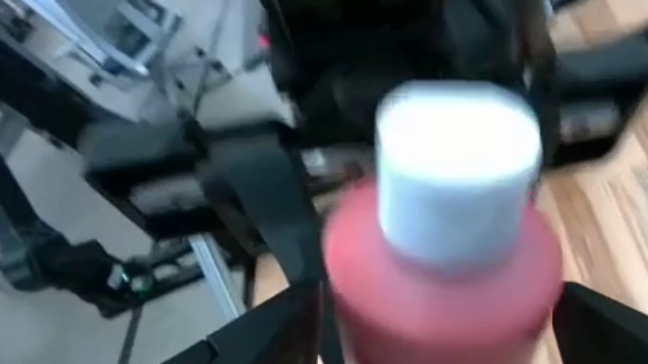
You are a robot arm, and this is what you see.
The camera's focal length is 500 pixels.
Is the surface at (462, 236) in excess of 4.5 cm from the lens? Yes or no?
Yes
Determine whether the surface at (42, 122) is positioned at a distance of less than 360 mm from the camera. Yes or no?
No
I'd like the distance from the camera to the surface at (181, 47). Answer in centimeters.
350.9 cm
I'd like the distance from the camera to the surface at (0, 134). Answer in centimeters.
386.4 cm
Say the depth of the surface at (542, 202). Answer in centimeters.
45.1 cm
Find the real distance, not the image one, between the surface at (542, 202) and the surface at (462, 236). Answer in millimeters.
413 mm
